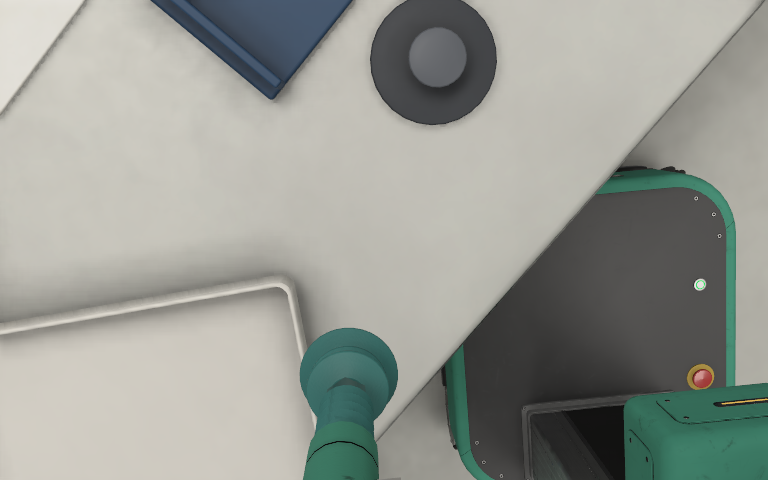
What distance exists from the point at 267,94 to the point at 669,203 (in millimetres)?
803

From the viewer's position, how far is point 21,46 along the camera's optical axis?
0.536m

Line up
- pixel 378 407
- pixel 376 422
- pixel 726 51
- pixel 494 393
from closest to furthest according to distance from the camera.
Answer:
pixel 378 407 < pixel 376 422 < pixel 494 393 < pixel 726 51

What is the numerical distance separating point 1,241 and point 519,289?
2.589 feet

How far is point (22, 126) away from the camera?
0.550 metres

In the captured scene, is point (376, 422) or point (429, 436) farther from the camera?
point (429, 436)

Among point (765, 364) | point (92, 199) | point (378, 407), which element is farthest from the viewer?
point (765, 364)

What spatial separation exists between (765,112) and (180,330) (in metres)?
1.265

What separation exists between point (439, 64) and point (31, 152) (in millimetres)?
339

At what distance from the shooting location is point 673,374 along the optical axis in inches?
45.97

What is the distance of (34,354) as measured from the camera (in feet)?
1.900

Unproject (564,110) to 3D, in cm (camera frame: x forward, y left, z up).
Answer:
(56.6, -15.1, 10.8)

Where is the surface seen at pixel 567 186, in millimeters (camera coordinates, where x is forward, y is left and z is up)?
(577, -156, 46)

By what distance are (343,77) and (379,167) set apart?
0.260 feet

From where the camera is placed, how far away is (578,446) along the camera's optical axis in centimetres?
102.8

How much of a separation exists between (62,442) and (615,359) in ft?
2.896

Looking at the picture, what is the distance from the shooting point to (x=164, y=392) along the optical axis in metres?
0.590

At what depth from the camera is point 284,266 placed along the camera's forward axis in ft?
1.900

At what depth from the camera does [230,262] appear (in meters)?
0.577

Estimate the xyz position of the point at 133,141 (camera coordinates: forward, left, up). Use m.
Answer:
(0.556, 0.206, 0.081)

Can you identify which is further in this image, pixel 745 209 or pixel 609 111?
pixel 745 209

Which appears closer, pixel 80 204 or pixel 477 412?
pixel 80 204

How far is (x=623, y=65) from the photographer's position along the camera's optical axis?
22.12 inches
